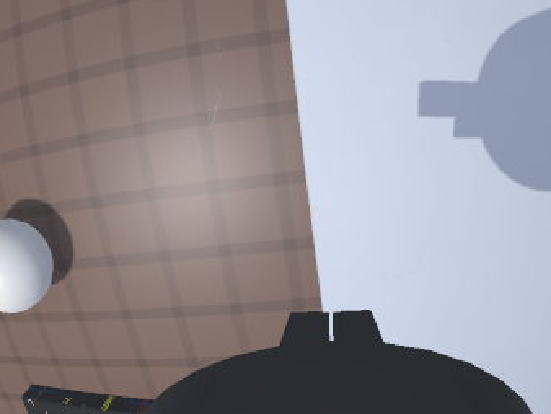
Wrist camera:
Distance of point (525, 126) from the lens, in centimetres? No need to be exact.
26 cm
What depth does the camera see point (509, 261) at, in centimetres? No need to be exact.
29 cm
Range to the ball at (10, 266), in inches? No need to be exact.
11 in
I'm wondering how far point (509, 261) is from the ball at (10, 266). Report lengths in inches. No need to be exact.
13 in
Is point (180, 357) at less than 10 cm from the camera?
no
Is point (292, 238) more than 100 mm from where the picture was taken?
yes
